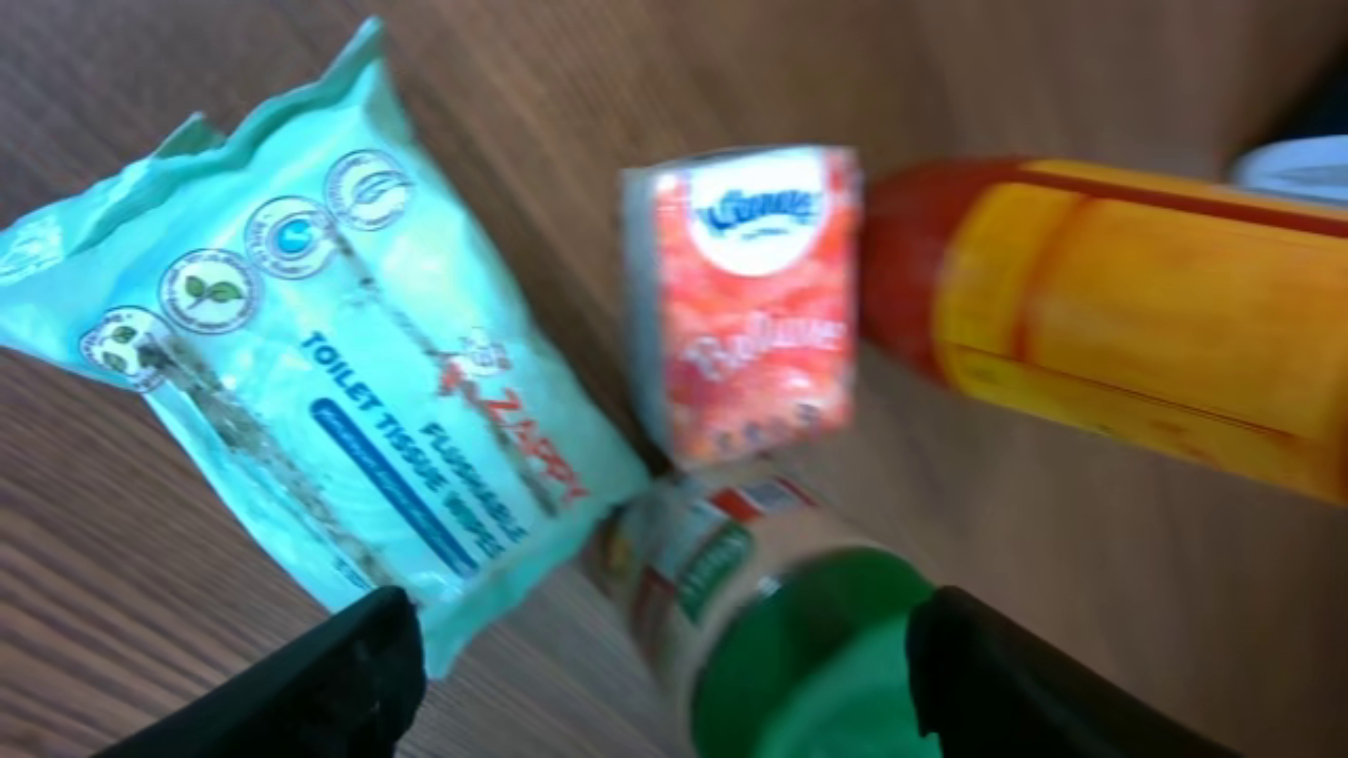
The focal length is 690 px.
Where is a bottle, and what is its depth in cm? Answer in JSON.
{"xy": [1111, 297], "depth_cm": 12.6}
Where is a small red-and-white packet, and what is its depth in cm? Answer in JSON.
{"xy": [742, 217], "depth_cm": 15.6}
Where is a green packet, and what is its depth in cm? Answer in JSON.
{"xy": [268, 283], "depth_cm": 10.8}
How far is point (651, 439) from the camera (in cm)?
19.4
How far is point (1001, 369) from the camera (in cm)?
15.0
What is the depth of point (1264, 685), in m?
0.457
